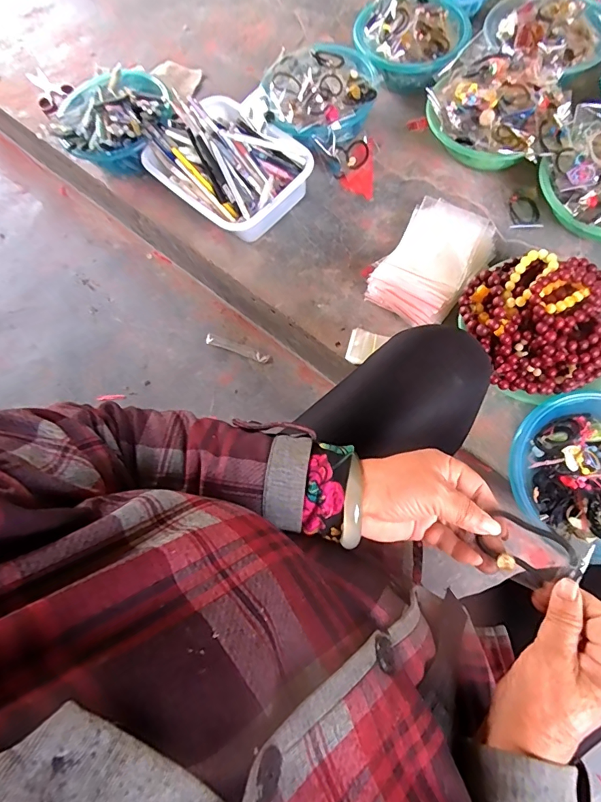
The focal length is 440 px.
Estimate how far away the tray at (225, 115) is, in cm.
79.0
